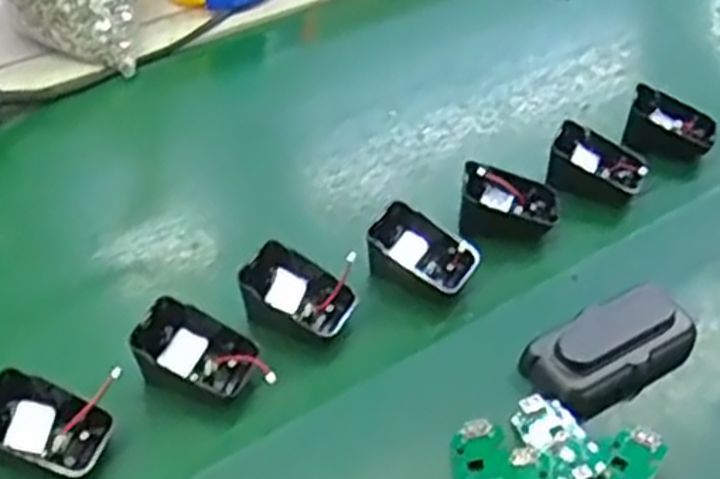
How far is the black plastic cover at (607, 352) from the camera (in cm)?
54.5
